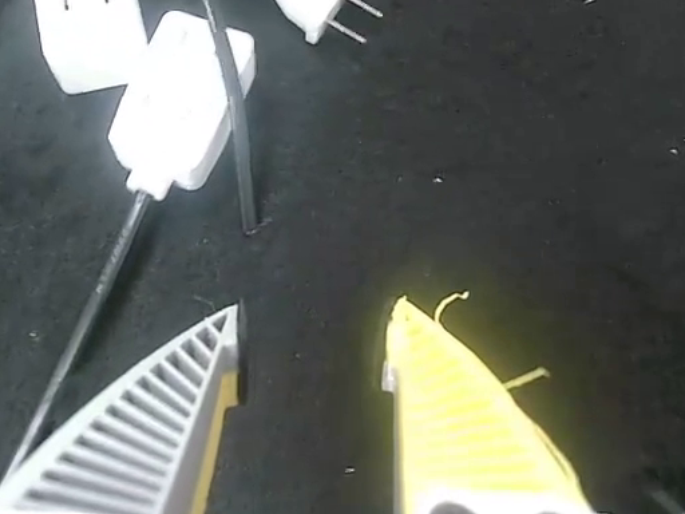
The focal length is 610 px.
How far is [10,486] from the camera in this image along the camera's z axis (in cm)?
7.7

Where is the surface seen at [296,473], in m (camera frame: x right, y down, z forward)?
(-0.012, 0.057, 0.163)

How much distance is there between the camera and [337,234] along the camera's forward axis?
0.609 feet

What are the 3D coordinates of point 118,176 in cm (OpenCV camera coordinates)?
(-6.8, -2.4, 18.0)

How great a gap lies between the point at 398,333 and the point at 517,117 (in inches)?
4.86

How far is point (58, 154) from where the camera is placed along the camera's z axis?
0.179m

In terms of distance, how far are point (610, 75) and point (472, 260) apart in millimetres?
89

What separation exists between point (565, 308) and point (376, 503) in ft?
0.263

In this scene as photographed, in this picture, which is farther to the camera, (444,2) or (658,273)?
(444,2)

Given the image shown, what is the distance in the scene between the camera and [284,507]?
0.526ft

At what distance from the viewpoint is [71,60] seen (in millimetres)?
172

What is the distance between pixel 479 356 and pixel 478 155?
65 mm

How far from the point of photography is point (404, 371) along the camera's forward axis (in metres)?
0.104

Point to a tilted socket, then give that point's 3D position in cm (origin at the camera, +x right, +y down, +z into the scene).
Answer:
[178, 98], at (-4.6, -4.5, 16.9)

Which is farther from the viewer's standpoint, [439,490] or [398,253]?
[398,253]

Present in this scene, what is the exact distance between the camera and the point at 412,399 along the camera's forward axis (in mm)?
99

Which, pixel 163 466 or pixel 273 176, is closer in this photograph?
pixel 163 466

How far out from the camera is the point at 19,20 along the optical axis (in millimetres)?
190
